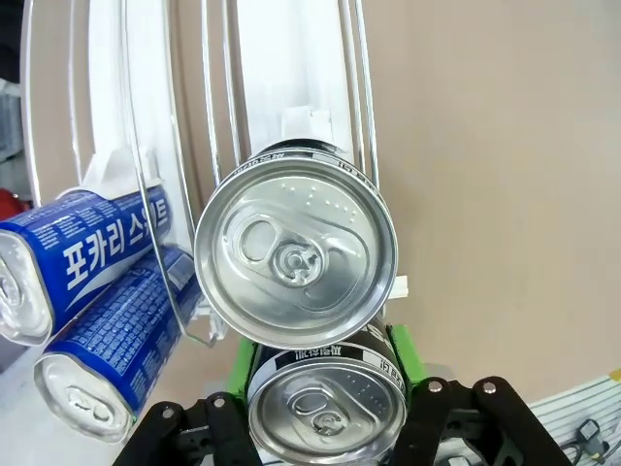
- What's the distance from my viewpoint to the blue cans seen at <108, 257>? Answer in m.
- 0.144m.
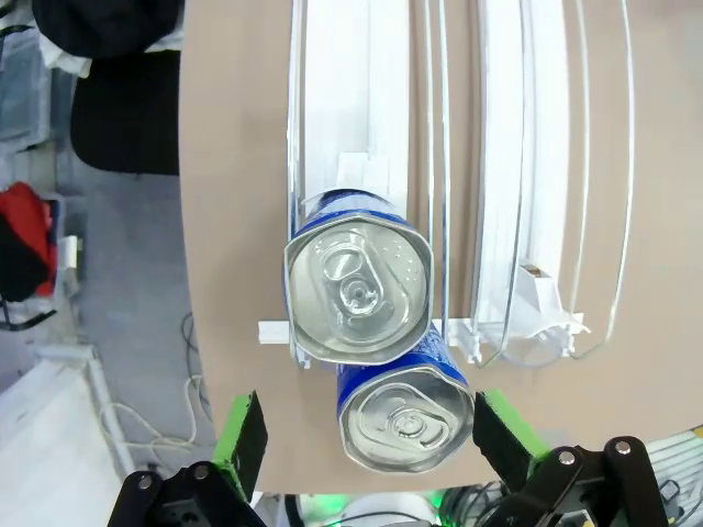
- What's the distance from my viewpoint to the dispenser seen at <516, 165>? Answer in m.
- 0.247m.
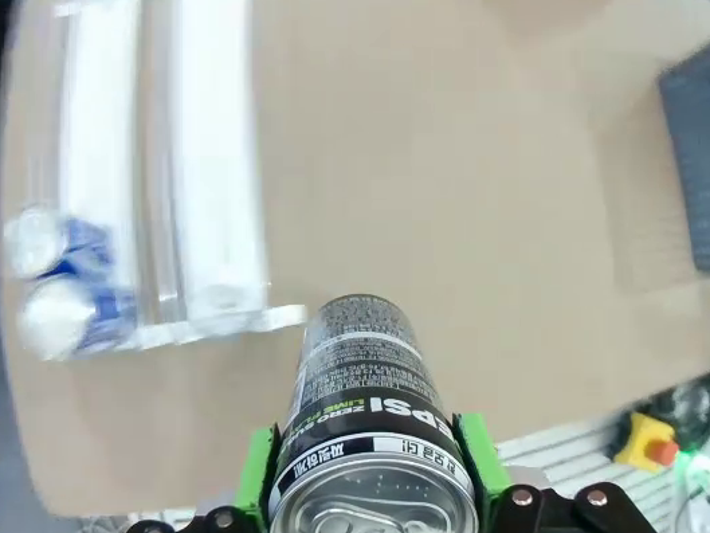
- What's the distance from my viewpoint to the black Pepsi can seen at <361, 380>? Answer in m.
- 0.134m.
